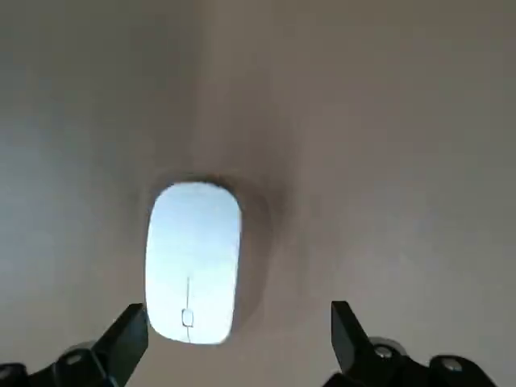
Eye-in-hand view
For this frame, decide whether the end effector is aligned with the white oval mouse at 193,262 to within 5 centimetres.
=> yes
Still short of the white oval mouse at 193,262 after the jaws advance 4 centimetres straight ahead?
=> no
